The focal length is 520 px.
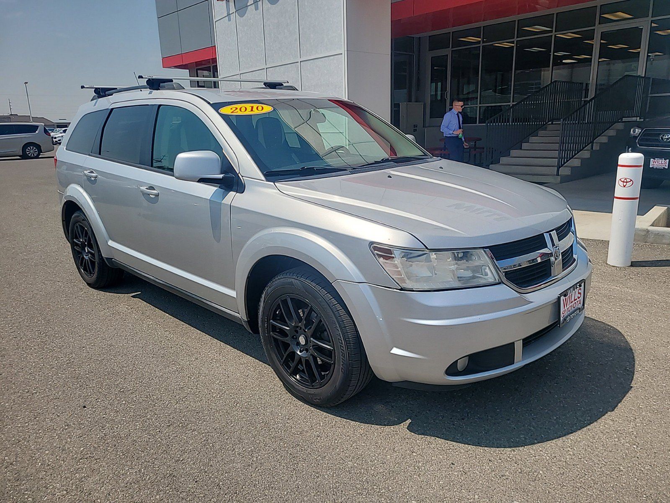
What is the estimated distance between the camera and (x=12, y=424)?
2984mm

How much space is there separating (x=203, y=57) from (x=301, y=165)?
21.5 m

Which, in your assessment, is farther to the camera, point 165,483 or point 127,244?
point 127,244

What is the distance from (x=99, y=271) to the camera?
504 cm

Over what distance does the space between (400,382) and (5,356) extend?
3031 millimetres

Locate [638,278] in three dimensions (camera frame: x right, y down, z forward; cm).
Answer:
(298, 26, 509)

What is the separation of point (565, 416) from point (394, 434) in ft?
3.19

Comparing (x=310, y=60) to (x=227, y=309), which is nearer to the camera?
(x=227, y=309)

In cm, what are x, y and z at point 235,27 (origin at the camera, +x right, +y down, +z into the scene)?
(-243, -543, 1259)

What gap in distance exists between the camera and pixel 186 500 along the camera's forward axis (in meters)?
2.34

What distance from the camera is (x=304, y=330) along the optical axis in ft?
9.70

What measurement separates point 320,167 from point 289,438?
171 centimetres

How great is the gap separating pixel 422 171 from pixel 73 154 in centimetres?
358

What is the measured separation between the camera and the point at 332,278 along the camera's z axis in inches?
106

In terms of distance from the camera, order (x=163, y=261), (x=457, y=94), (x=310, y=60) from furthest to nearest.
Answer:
(x=457, y=94) > (x=310, y=60) > (x=163, y=261)

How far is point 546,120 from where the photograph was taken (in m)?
13.9

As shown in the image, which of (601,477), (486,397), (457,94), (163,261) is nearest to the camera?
(601,477)

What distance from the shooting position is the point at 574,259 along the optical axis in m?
3.15

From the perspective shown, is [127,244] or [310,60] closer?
[127,244]

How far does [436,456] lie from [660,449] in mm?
1115

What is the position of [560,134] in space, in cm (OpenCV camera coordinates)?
(497, -257, 1142)

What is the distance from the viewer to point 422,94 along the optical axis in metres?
19.0

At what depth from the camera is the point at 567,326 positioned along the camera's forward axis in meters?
3.05
